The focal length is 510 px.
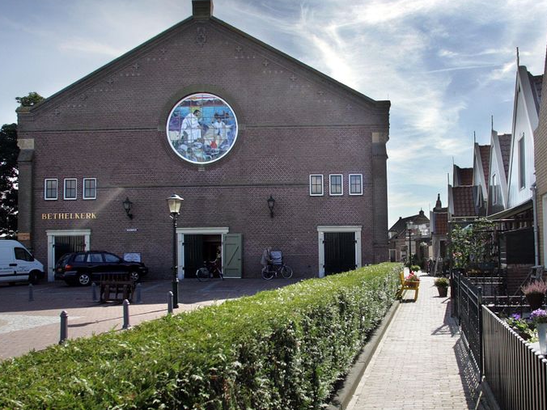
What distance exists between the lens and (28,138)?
31.6 metres

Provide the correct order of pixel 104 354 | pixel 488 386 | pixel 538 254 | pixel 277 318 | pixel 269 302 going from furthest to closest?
pixel 538 254
pixel 488 386
pixel 269 302
pixel 277 318
pixel 104 354

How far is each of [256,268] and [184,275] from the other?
4252 mm

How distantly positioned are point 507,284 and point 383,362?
8675 millimetres

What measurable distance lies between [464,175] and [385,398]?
4479cm

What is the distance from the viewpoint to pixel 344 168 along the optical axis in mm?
29032

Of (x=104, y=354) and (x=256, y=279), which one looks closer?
(x=104, y=354)

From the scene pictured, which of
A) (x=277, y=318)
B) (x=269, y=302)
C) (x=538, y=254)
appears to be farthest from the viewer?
(x=538, y=254)

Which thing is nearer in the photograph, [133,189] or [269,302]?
[269,302]

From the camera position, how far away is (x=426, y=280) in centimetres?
3347

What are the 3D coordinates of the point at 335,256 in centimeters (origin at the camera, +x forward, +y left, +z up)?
(2846, -353, -295)

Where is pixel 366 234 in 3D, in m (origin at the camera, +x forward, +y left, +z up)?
(28.33, -5.27, -1.66)

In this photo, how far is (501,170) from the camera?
75.5 feet

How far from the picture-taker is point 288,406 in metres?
4.24

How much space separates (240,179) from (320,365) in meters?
24.6

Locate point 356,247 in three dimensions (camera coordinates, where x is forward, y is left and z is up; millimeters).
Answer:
(28313, -4714, -2391)

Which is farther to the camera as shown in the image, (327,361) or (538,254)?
(538,254)

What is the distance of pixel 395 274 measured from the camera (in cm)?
1792

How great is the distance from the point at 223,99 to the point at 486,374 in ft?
86.2

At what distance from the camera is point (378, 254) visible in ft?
91.5

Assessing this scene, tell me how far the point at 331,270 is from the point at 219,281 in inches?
245

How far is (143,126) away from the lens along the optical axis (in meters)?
30.8

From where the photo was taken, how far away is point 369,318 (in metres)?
9.70
